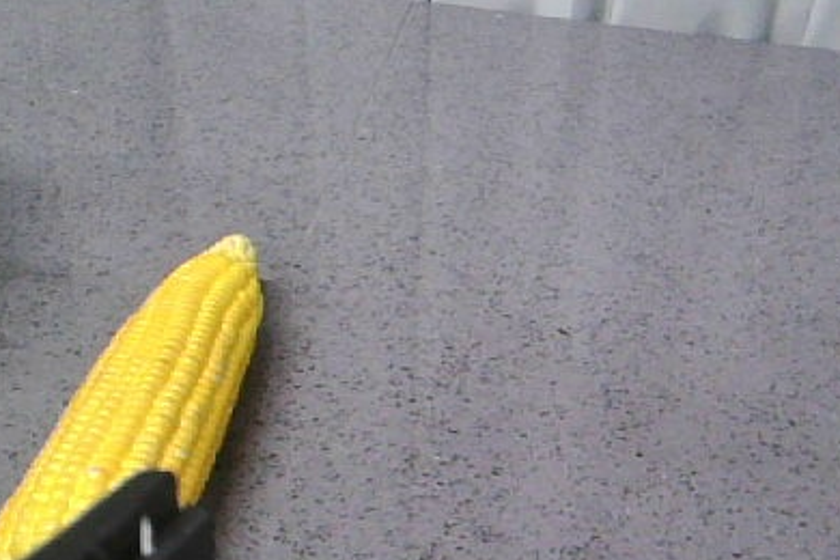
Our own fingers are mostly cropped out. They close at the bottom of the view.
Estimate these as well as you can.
need to line the fingers up with the corn, which way, left or right? Reply in plain English.
Answer: Confirmed: left.
Tell me whether the jaws would still fall short of the corn once pushed 80 millimetres along their axis.
Answer: yes
